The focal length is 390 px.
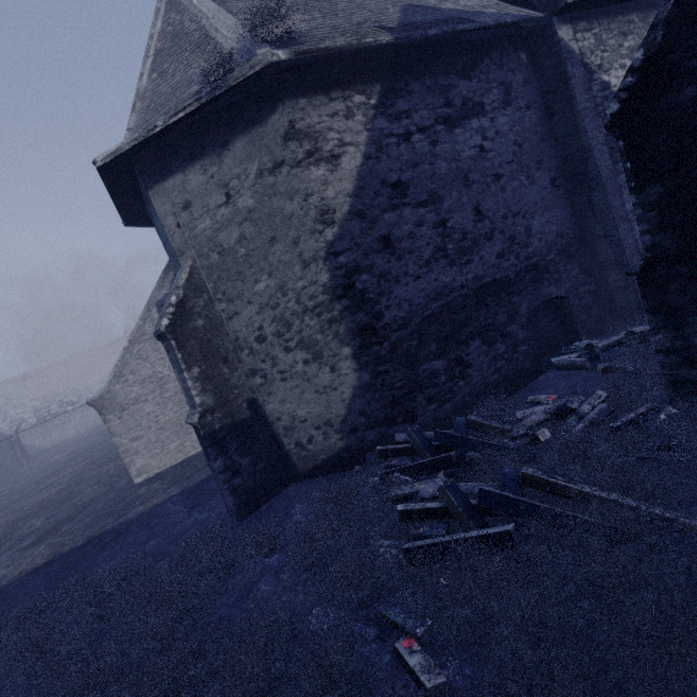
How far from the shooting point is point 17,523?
1451 cm

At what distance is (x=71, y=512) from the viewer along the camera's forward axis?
1305cm

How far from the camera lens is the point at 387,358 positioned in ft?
23.6

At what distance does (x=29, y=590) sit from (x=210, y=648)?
717 cm

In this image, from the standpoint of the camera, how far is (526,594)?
11.6 feet

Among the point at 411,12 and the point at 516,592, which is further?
the point at 411,12

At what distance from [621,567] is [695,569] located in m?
0.52

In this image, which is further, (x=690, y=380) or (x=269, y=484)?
(x=269, y=484)

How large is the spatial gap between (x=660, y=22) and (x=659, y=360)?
3.81 meters

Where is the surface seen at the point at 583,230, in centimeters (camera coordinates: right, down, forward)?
(552, -279, 941)

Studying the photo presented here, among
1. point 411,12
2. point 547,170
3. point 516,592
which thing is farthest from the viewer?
point 547,170

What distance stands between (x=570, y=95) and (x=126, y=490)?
54.2 ft

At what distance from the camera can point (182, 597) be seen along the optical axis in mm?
5415

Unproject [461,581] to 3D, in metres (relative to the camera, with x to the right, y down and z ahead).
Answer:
(1.13, 2.35, 4.01)

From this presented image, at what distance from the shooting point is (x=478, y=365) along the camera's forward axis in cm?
804

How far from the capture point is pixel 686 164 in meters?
4.43

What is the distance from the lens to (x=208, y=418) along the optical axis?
7518 mm

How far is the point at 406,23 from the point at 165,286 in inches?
430

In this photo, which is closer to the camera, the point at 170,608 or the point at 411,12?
the point at 170,608

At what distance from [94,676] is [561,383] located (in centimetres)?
873

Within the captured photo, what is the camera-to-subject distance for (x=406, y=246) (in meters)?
7.39

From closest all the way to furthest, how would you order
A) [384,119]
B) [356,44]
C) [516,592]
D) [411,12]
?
[516,592] → [356,44] → [384,119] → [411,12]

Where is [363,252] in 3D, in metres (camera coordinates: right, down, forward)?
(0.26, -1.73, 7.03)
